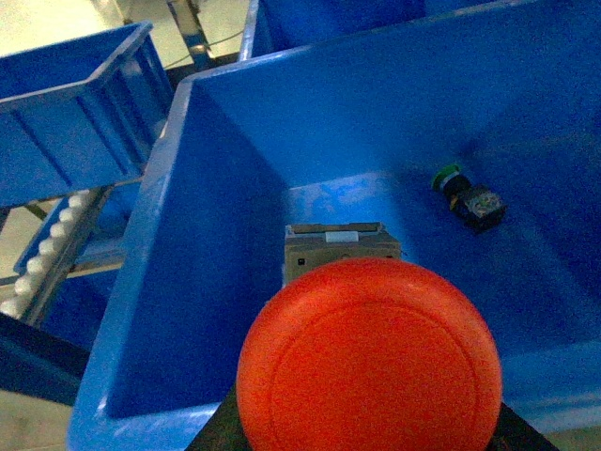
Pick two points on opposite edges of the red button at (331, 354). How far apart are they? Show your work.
Actual span: about 4.5 cm
Endpoints: (240, 354), (498, 354)
Apparent span = 498 - 240 = 258 px
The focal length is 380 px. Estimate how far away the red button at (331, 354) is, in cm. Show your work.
Distance = focal length * actual span / apparent span = 380 * 4.5 / 258 = 6.6 cm
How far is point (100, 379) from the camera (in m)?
0.16
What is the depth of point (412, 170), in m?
0.46
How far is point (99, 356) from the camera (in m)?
0.17
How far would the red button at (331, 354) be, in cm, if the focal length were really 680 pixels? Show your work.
Distance = focal length * actual span / apparent span = 680 * 4.5 / 258 = 11.9 cm
